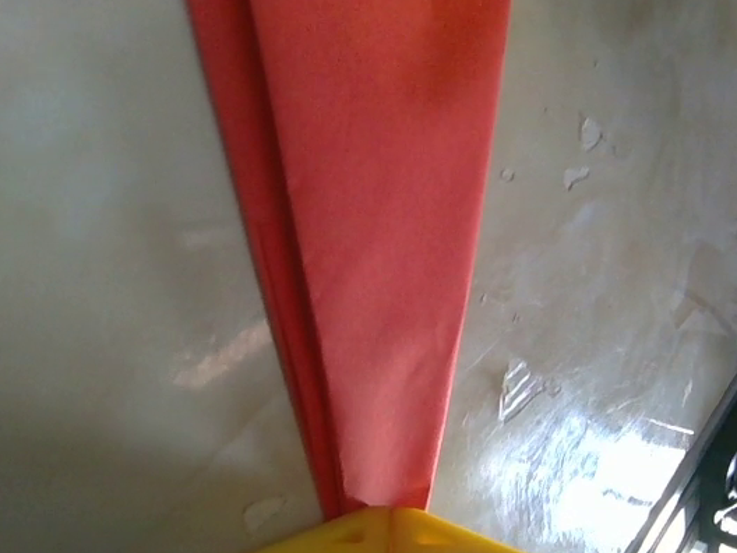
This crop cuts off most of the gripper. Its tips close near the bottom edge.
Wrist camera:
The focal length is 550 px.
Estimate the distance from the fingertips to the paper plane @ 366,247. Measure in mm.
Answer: About 49 millimeters from the paper plane @ 366,247.
